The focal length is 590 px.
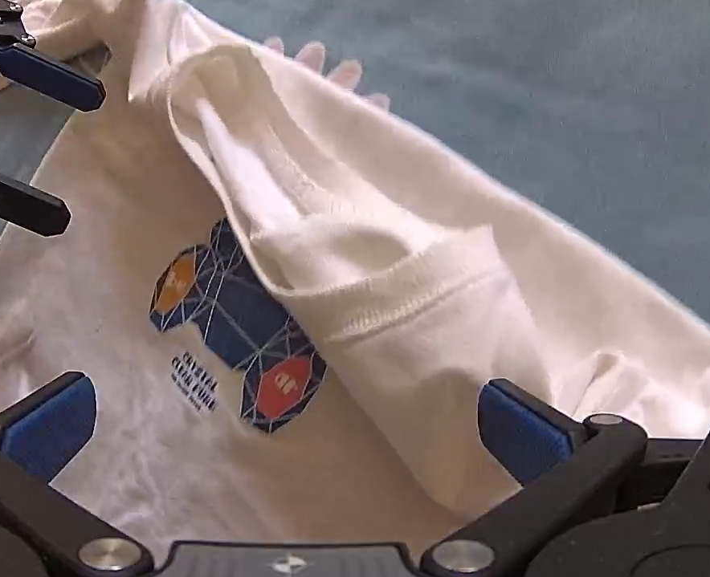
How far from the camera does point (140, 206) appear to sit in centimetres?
30.2

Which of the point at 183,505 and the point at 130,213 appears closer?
the point at 183,505

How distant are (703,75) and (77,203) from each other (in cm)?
33.5

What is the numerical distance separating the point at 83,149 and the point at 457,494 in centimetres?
29.7

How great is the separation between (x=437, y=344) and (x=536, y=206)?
9.4 centimetres

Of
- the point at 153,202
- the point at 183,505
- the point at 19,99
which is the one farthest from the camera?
the point at 19,99

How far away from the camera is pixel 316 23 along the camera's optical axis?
0.30m

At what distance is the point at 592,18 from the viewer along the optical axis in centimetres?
23.5

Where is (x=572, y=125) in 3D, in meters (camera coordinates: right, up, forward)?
(0.090, 0.065, 0.228)

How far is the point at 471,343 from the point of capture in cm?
16.0

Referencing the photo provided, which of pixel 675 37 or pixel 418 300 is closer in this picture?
pixel 418 300

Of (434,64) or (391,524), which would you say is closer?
(391,524)

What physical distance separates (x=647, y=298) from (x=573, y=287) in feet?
0.09

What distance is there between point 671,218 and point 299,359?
0.16 m

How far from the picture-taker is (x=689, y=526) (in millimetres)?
59

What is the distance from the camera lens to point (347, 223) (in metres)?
0.18

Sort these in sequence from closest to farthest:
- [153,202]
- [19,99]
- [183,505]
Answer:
[183,505] → [153,202] → [19,99]

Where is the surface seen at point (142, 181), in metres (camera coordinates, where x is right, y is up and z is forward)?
(-0.115, 0.057, 0.307)

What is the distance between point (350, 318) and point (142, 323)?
0.15 m

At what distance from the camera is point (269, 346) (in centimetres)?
24.8

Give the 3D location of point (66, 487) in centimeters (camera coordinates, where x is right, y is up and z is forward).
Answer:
(-14.6, -10.6, 27.2)

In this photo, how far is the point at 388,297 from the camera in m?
0.17

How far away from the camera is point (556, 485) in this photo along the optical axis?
0.235 ft
